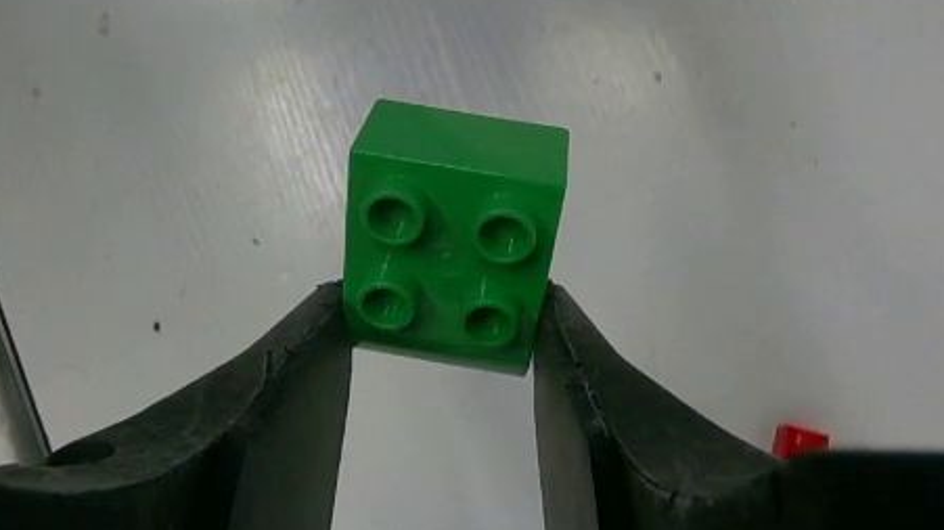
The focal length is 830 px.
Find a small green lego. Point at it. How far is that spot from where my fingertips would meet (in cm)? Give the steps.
Where the fingertips would meet: pixel (441, 303), depth: about 14.9 cm
Small green lego: pixel (457, 193), depth: about 12.0 cm
Ahead = object depth - fingertip depth = 12.0 - 14.9 = -2.9 cm
Right of the fingertips: about 0.3 cm
Down from the fingertips: about -1.9 cm
Distance = sqrt(ahead^2 + right^2 + down^2) = sqrt((-2.9)^2 + 0.3^2 + (-1.9)^2) = 3.5 cm
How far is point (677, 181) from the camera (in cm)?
30.5
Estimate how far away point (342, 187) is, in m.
0.321
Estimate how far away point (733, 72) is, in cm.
30.4
